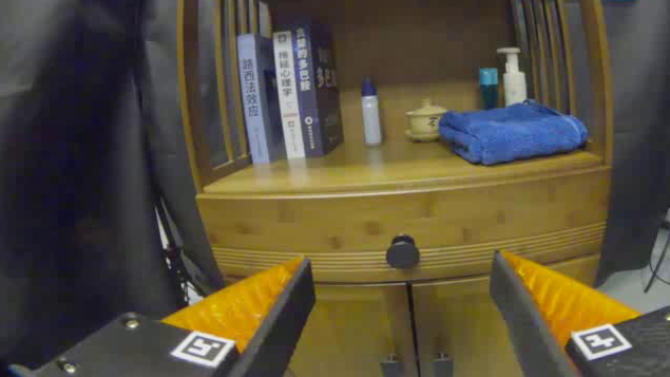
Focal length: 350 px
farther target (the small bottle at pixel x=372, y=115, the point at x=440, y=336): the small bottle at pixel x=372, y=115
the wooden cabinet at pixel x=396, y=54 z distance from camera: 668 millimetres
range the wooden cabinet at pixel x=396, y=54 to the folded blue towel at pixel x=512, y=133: 390 millimetres
